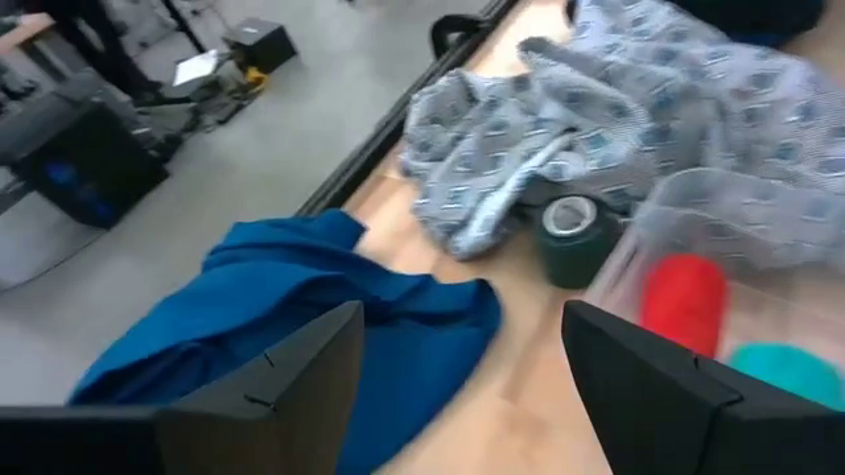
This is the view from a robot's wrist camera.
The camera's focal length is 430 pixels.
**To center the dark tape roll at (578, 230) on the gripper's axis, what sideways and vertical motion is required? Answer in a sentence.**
It's 3.4 inches right and 1.2 inches down in the gripper's frame.

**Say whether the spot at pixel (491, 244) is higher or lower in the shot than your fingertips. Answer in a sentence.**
The spot at pixel (491, 244) is higher in the shot.

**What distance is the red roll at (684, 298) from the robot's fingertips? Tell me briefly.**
approx 6.9 inches

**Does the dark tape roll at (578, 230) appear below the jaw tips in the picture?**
No.

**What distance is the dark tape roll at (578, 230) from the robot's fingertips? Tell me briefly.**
approx 7.3 inches

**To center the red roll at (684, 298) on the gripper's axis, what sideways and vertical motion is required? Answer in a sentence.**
To center the red roll at (684, 298) on the tool axis, the gripper moves 5.1 inches right and 2.0 inches down.

